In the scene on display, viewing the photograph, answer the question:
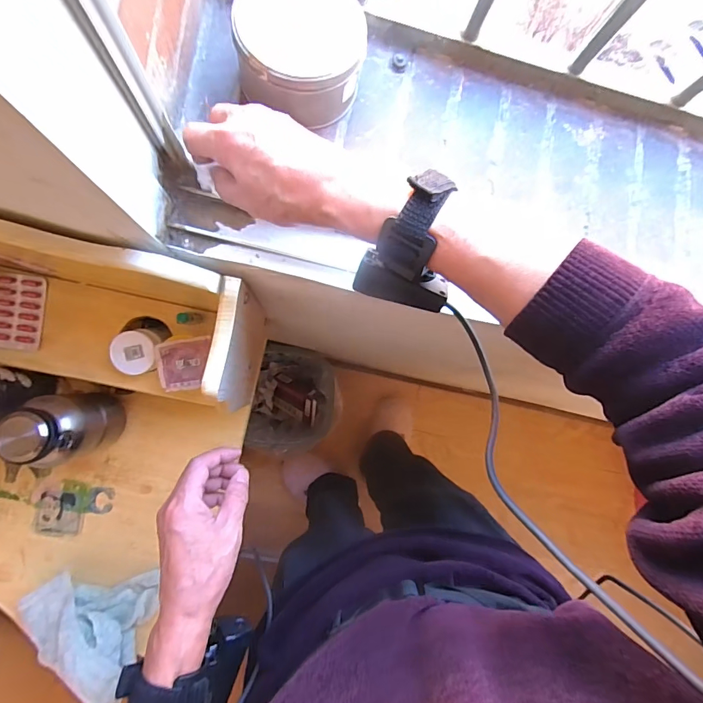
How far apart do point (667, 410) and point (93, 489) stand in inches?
25.04

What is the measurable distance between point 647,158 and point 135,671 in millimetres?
656

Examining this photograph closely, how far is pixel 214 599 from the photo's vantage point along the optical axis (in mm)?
346

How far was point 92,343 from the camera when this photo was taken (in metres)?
0.493

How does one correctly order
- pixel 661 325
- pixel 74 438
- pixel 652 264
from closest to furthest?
pixel 661 325 < pixel 652 264 < pixel 74 438

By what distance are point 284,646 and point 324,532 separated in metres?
0.244

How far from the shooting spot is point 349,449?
4.021 ft

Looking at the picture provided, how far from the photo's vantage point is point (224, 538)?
361mm

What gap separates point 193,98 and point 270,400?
854 mm

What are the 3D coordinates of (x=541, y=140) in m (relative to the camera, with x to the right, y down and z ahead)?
(0.189, -0.210, 0.414)

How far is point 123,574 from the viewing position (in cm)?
57.7

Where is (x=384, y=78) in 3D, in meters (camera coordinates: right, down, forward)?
(0.031, -0.262, 0.401)

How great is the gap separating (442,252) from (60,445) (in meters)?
0.413

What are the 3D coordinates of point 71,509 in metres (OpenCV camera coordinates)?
(-0.374, 0.210, 0.570)

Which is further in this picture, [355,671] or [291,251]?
[291,251]

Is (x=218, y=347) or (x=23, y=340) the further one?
(x=23, y=340)

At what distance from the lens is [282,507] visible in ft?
3.983

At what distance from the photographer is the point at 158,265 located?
32.0 centimetres

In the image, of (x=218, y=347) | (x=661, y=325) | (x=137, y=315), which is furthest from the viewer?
(x=137, y=315)

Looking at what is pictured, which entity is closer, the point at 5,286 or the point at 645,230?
the point at 645,230

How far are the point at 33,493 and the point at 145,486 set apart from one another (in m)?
0.141

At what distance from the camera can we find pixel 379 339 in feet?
3.877

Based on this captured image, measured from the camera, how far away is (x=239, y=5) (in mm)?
328
